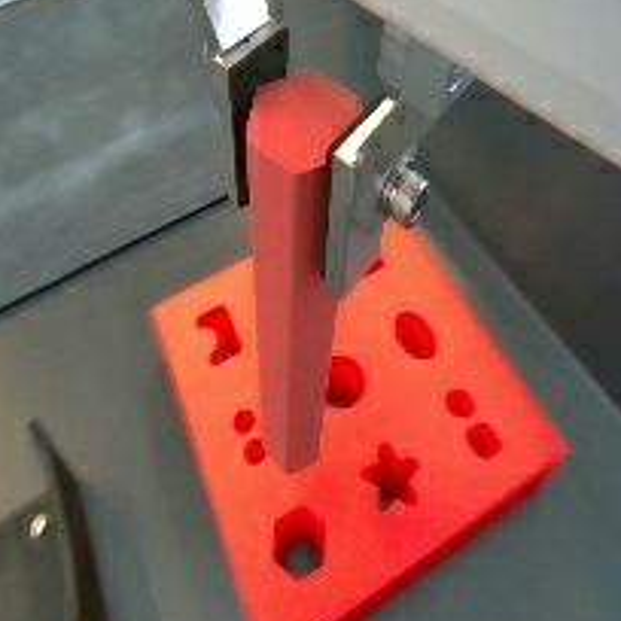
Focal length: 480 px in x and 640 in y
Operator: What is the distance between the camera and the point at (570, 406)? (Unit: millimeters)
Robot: 404 millimeters or so.
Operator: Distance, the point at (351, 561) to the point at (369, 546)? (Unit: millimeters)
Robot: Somewhere around 14 millimeters.
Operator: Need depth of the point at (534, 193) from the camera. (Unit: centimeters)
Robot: That's 42.0 centimeters.
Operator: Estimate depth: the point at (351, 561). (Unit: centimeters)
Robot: About 29.5 centimeters from the camera.
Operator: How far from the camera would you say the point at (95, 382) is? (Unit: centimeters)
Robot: Estimated at 41.1 centimeters.
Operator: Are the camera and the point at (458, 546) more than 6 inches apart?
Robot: yes
